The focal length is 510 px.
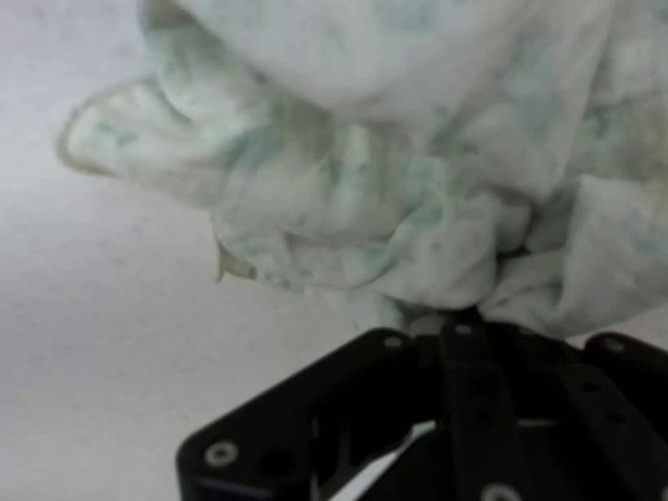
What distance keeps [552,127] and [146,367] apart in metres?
0.187

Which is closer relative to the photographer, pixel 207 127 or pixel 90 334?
pixel 207 127

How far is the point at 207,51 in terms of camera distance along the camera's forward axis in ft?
0.446

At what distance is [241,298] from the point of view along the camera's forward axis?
0.643ft

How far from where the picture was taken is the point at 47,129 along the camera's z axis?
167mm

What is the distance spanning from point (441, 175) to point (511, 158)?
19 mm

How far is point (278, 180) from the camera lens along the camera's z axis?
0.140m

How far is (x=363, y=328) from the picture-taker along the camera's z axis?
0.170 meters

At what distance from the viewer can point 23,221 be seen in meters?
0.190

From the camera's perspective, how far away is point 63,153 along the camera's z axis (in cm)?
17.1

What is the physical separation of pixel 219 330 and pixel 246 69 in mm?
109

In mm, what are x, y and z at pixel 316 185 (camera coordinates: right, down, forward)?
(-5, -18, 141)

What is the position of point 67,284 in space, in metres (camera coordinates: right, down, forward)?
(-0.101, 0.013, 0.204)

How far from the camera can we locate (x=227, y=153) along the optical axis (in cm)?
14.1

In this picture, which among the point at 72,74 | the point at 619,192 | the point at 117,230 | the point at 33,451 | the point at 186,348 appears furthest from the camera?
the point at 33,451

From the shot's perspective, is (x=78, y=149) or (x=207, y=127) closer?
(x=207, y=127)

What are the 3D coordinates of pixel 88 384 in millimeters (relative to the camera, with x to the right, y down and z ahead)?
(-109, 60, 239)

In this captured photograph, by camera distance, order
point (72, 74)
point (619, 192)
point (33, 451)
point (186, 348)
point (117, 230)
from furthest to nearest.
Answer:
1. point (33, 451)
2. point (186, 348)
3. point (117, 230)
4. point (72, 74)
5. point (619, 192)

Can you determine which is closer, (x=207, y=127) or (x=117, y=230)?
(x=207, y=127)

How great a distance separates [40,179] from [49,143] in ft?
0.050

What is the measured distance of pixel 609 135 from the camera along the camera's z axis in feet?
0.416

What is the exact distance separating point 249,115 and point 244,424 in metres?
0.081
